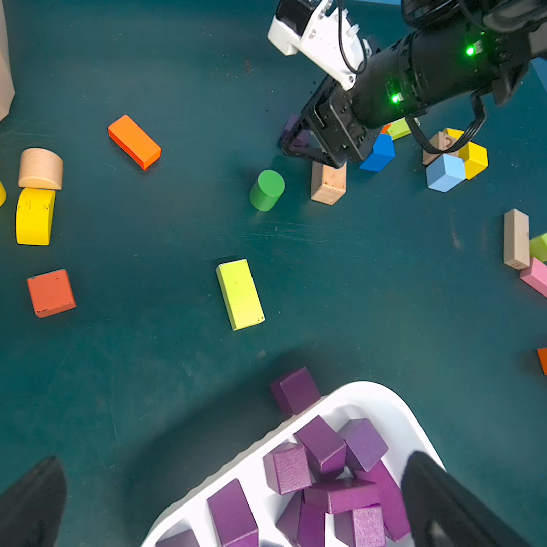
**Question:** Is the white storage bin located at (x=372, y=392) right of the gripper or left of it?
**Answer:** For the white storage bin located at (x=372, y=392), it's right.

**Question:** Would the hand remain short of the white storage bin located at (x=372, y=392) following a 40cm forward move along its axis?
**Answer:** No.

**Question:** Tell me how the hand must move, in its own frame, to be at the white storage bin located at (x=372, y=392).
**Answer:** Measured from the fingertips in the end effector's frame, the white storage bin located at (x=372, y=392) lies 11.3cm to the right, 12.0cm down and 14.1cm forward.

